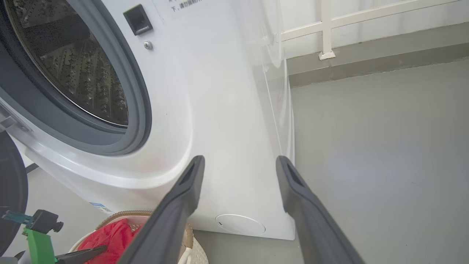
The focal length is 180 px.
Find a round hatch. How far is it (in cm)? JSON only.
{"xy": [239, 224], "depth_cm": 34.3}
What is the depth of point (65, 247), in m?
0.52
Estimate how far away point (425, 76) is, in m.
0.57
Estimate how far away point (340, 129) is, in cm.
53.4
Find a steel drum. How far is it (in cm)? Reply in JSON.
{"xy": [73, 66], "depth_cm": 42.4}
